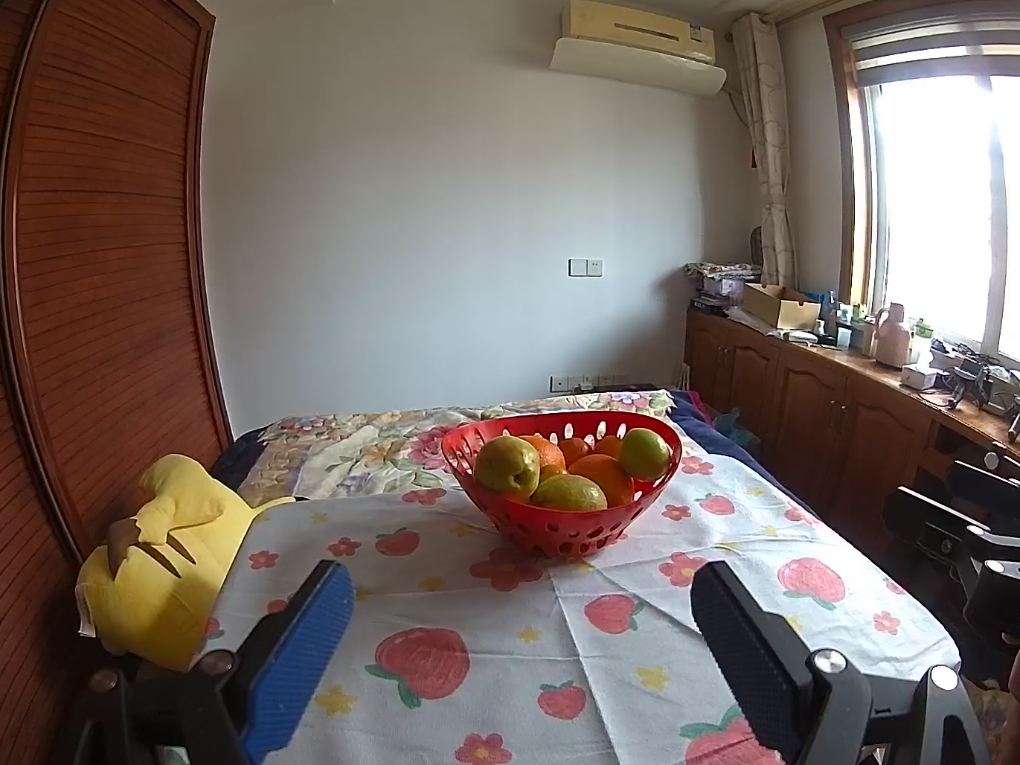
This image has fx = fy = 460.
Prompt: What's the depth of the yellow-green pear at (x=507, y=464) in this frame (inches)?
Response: Depth: 14.7 inches.

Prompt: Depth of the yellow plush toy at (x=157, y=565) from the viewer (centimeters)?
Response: It's 46.1 centimeters away.

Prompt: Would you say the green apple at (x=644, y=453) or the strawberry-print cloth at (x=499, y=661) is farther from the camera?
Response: The green apple is more distant.

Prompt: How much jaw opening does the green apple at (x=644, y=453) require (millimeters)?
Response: Around 52 millimeters, I'd say.

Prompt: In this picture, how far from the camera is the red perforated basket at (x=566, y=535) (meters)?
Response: It's roughly 0.394 meters from the lens.

